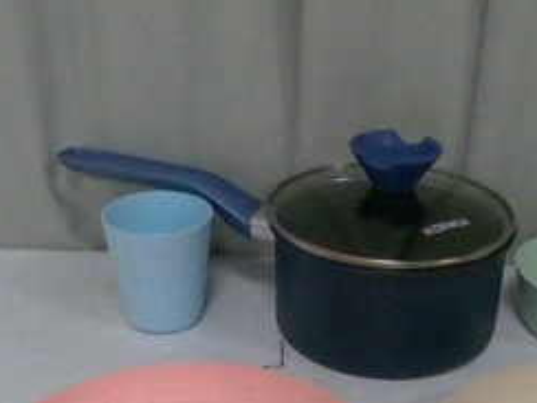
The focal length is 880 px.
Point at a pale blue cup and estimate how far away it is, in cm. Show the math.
Position in the image: (155, 230)
Endpoints: (157, 190), (157, 331)
Size in the image = 331 - 190 = 141 px
Actual size ≈ 10.2 cm
Depth = focal length × actual size / size in the image = 880 × 10.2 / 141 = 63.7 cm
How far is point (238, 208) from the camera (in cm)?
62.7
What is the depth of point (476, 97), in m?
0.635
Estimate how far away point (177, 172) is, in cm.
63.8
